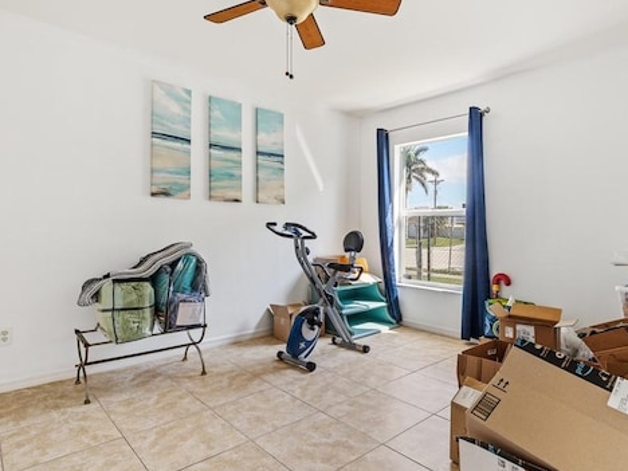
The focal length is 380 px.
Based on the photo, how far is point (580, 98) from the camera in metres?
3.08

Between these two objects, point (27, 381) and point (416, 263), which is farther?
point (416, 263)

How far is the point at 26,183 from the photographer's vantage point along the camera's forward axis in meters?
2.78

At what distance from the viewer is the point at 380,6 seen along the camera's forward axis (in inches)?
79.3

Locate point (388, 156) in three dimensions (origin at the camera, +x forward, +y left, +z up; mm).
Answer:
(4566, -912, 964)

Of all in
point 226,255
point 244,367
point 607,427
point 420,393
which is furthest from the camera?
point 226,255

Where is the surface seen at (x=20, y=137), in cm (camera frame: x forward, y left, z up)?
(276, 206, 69)

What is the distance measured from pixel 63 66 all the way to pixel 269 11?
1617 mm

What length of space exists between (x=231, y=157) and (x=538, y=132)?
9.45 feet

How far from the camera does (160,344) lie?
3.42 m

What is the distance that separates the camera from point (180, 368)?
3.18 m

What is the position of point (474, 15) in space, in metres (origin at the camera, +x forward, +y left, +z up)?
(2.53, -1.11, 1.52)

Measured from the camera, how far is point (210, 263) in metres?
3.69

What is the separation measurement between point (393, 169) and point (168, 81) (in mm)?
2642

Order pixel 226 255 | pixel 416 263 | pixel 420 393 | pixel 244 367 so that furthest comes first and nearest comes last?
pixel 416 263
pixel 226 255
pixel 244 367
pixel 420 393

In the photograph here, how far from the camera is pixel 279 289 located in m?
4.22

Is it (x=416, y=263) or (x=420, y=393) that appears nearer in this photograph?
(x=420, y=393)

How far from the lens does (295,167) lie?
437cm

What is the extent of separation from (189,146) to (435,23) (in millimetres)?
2290

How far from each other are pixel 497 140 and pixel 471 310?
1678 millimetres

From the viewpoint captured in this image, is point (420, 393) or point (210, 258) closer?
point (420, 393)

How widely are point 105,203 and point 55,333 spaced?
102 cm

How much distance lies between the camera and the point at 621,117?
2.87 metres
